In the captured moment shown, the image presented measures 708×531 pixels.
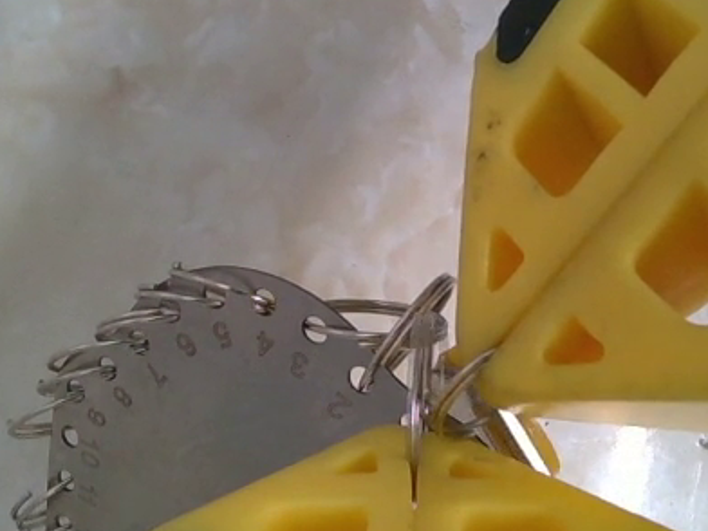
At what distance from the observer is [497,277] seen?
0.08 meters

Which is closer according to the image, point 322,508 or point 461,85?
point 322,508

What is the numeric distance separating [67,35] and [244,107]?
61 mm

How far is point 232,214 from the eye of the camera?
0.22 m

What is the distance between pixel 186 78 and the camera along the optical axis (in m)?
0.23

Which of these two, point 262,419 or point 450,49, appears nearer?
point 262,419

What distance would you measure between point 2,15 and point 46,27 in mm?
14

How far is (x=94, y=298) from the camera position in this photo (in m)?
0.21

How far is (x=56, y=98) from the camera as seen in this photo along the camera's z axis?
0.22 m

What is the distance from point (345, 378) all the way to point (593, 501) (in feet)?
0.14

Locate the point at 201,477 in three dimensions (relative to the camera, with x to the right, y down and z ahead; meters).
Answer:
(-0.025, 0.035, 0.123)

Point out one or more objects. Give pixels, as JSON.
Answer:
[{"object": "keyring", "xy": [197, 394]}]

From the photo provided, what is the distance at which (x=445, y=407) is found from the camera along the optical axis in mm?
84

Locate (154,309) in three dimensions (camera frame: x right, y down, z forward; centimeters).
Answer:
(-3.2, 0.7, 11.9)

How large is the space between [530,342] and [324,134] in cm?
17.1

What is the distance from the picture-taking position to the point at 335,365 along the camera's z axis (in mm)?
105

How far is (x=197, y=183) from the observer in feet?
0.72

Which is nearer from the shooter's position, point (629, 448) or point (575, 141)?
point (575, 141)
